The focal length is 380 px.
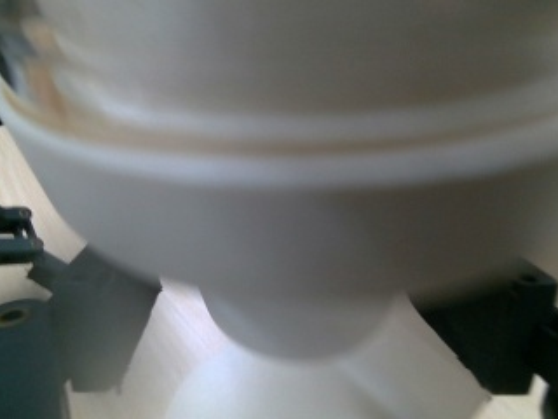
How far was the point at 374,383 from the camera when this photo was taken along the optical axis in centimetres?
19.1

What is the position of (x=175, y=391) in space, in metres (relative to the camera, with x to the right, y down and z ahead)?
(-0.056, 0.099, 0.200)

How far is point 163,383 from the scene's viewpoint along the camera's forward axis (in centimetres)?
20.4

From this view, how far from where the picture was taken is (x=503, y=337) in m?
0.072

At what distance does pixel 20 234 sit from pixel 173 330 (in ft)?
0.369

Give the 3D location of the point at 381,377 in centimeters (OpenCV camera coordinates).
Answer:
(5.1, 8.4, 19.4)

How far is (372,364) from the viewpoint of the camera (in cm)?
20.0

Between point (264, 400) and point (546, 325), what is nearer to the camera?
point (546, 325)

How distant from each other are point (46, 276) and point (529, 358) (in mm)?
244

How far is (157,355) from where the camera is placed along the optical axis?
21.7 cm

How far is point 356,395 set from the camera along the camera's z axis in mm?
188

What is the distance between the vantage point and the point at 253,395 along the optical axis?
0.624 feet

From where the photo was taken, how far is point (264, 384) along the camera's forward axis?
19.4 centimetres

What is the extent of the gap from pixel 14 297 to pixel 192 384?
149mm
